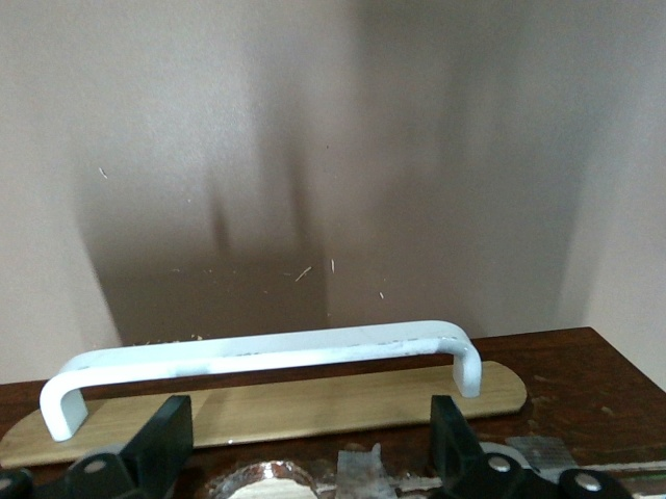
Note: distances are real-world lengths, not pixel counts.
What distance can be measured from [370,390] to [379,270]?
0.463 feet

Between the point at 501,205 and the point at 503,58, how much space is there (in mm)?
98

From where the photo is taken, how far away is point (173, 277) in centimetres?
29.9

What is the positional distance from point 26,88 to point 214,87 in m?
0.110

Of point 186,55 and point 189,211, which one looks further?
point 189,211

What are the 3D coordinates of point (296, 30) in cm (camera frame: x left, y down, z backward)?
(2.4, -13.2, -23.6)

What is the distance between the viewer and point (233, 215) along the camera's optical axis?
0.282 m

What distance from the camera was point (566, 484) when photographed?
9.4cm

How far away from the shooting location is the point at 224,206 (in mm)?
279

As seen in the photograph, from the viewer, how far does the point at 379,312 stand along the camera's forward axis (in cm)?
32.6

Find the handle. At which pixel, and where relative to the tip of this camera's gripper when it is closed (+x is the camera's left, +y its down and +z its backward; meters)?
(261, 352), offset (0.018, -0.025, 0.013)

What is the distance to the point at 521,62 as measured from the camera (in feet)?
0.830

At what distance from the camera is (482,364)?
19.0 cm

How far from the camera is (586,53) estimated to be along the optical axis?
25.4 cm

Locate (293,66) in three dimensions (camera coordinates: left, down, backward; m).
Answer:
(0.026, -0.114, -0.244)

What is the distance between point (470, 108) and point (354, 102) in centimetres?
7.7

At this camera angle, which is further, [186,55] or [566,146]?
[566,146]

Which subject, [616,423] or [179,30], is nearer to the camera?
[616,423]
